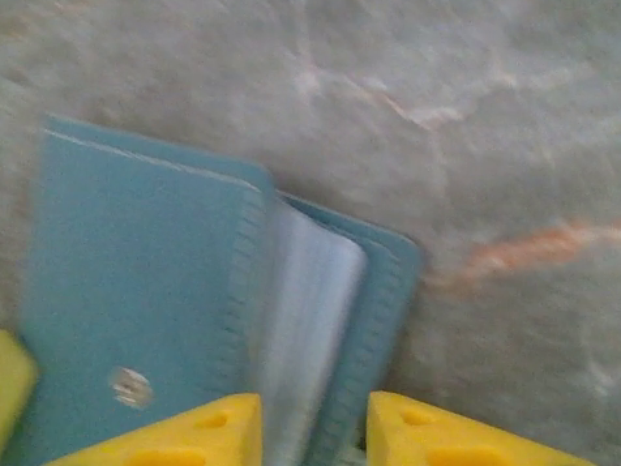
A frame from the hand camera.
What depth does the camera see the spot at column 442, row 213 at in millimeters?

98 mm

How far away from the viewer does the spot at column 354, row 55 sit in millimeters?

103 mm

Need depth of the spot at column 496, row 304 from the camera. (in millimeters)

94 mm

